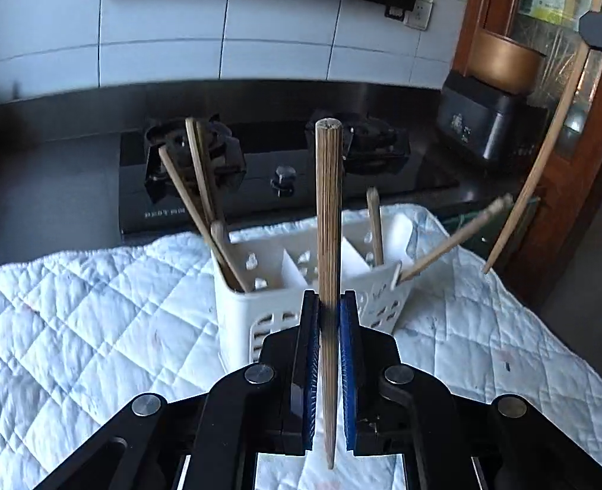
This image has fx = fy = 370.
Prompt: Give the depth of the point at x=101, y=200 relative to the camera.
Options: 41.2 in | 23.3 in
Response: 23.3 in

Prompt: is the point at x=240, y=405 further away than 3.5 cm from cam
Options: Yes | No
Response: Yes

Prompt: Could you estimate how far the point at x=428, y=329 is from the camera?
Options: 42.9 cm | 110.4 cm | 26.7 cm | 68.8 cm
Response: 42.9 cm

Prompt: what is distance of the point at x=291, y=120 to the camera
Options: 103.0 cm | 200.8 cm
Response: 103.0 cm

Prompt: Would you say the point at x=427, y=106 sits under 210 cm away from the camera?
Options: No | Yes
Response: Yes

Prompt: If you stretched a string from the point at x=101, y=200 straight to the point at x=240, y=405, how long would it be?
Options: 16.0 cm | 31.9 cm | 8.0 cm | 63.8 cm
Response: 63.8 cm

